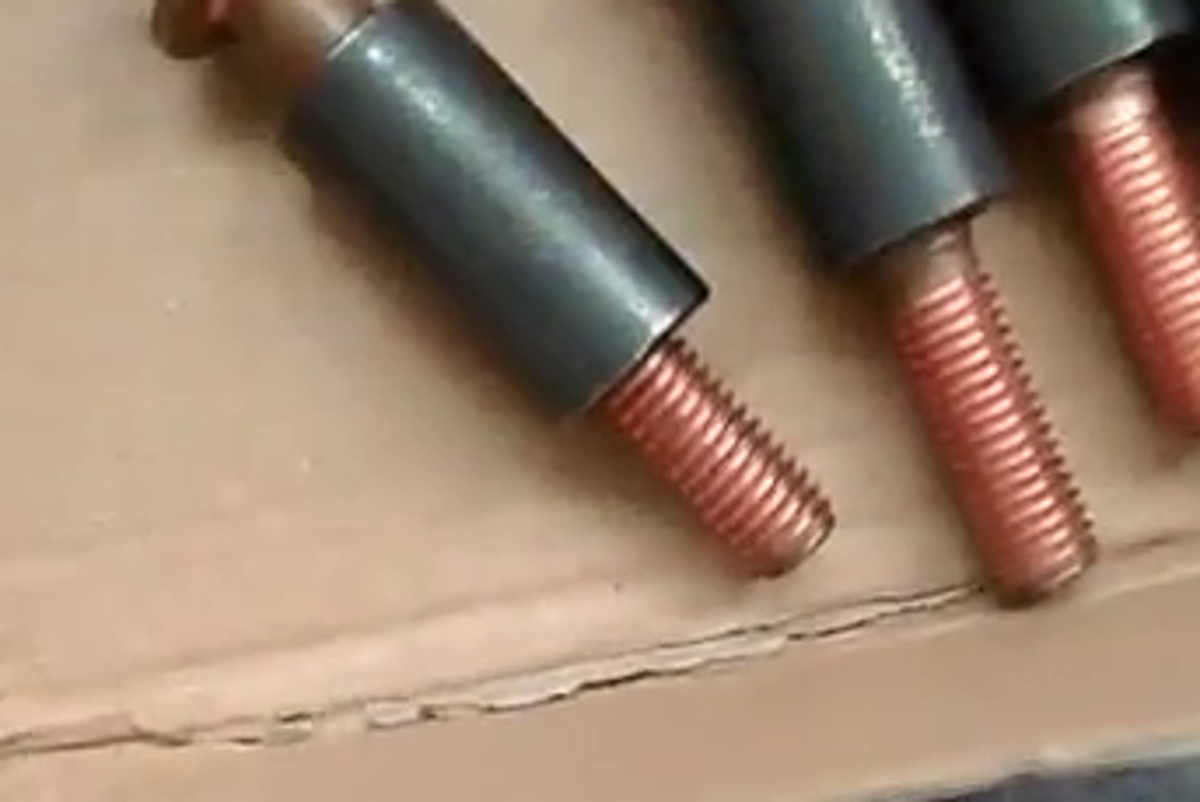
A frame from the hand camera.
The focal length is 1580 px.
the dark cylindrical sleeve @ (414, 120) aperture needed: 1.4 cm
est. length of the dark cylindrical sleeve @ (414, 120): 3.1 cm
